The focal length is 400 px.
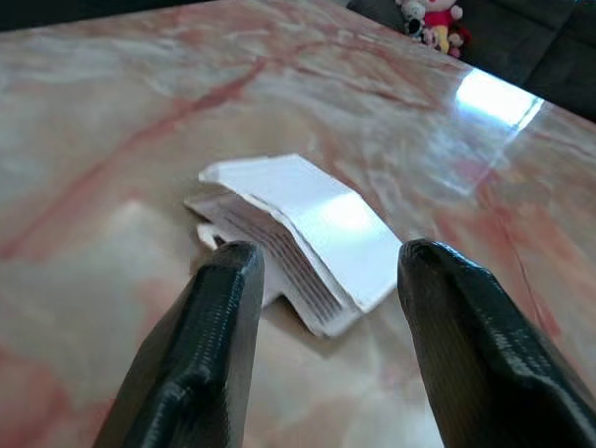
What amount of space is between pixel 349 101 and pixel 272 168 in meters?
0.185

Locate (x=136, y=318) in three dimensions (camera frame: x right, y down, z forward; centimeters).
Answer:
(-6.3, 3.7, 15.5)

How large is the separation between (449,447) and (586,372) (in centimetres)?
18.8

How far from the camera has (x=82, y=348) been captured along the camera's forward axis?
0.141 meters

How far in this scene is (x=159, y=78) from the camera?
30.4cm

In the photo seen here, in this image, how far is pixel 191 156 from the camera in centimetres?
24.4

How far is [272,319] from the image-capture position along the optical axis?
0.174 m

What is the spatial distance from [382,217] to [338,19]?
1.574 feet

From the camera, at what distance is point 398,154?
0.334m

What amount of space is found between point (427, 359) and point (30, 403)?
12.1 cm

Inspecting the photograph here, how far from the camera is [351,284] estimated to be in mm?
176

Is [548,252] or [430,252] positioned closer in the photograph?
[430,252]

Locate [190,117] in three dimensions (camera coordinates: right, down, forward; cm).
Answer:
(-7.4, -7.3, 27.6)

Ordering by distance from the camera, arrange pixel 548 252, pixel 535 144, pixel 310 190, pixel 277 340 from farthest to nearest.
1. pixel 535 144
2. pixel 548 252
3. pixel 310 190
4. pixel 277 340

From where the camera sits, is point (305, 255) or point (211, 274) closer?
point (211, 274)

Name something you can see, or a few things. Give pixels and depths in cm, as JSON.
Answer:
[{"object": "folded paper", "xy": [299, 235], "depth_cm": 18.7}]

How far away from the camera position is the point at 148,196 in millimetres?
207

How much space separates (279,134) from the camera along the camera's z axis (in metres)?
0.297
